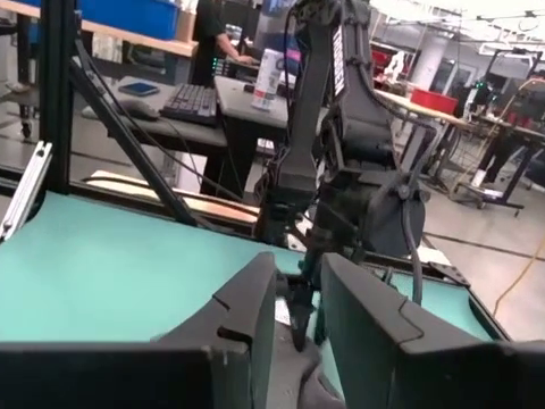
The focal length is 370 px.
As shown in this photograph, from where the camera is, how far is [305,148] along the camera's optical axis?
1.802 ft

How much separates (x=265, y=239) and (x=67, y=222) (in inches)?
12.04

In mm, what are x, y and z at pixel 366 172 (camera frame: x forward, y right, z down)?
(386, 97, -34)

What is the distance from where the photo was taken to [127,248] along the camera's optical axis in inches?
20.57

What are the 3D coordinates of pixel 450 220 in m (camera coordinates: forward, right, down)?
(3.121, 1.483, 0.138)

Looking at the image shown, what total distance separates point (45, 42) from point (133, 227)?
0.278 m

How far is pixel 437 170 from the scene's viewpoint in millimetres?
3776

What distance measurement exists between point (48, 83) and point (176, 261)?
11.76 inches

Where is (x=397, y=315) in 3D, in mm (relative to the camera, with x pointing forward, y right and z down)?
(68, 23, 20)

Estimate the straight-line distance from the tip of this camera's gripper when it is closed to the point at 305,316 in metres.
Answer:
0.337

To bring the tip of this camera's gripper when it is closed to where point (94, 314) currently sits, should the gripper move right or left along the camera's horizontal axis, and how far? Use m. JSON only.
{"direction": "left", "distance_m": 0.210}

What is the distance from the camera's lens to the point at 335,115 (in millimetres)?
415

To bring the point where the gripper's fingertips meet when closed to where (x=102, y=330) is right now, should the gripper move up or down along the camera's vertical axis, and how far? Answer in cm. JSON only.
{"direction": "down", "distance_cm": 11.9}

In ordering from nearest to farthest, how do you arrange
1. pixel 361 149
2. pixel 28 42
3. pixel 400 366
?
1. pixel 400 366
2. pixel 361 149
3. pixel 28 42

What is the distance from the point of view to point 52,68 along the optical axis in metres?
0.476

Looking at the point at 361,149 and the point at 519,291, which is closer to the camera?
the point at 361,149

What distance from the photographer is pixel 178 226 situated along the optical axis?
60.6 cm

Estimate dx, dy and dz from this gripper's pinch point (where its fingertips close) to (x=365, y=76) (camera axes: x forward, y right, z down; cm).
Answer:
(31.6, 9.9, -16.5)

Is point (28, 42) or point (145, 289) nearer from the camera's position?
point (145, 289)

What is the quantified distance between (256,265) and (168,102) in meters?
0.942

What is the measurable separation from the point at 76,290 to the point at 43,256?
0.250 feet

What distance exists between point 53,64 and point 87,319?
0.333 meters

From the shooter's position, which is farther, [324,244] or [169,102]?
[169,102]

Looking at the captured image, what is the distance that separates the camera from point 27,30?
2.174 meters

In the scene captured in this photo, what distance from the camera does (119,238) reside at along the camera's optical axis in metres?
0.538

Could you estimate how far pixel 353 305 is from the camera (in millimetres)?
81

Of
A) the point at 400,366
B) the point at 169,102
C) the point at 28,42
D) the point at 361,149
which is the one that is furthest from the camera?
the point at 28,42
